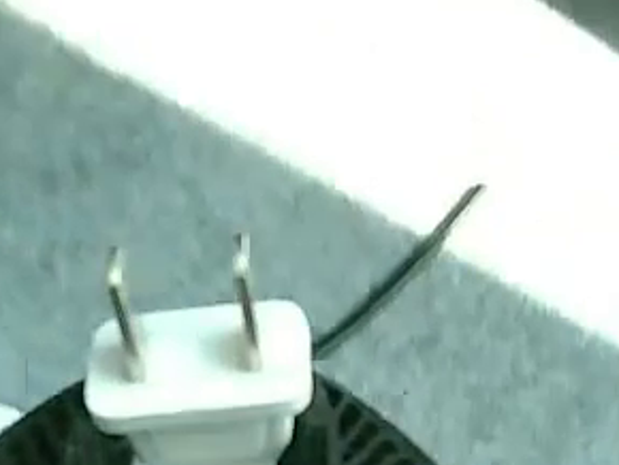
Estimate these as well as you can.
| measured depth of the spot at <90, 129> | 0.217 m |
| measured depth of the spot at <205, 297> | 0.232 m |
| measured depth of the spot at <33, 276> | 0.212 m |
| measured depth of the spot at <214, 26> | 0.229 m |
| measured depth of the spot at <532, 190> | 0.275 m |
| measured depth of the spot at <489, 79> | 0.267 m |
